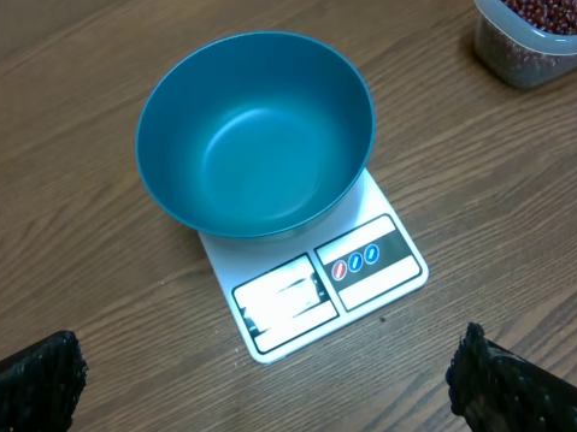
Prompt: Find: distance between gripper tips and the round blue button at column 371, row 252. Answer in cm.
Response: 22.9 centimetres

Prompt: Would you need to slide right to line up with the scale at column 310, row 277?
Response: yep

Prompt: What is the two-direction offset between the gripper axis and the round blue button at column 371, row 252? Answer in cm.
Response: 7.7 centimetres to the right, 9.0 centimetres down

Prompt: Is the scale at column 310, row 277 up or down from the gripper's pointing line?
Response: down

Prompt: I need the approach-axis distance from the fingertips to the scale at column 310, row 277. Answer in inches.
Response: 7.3 inches

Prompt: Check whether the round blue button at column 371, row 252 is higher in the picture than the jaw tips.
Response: yep

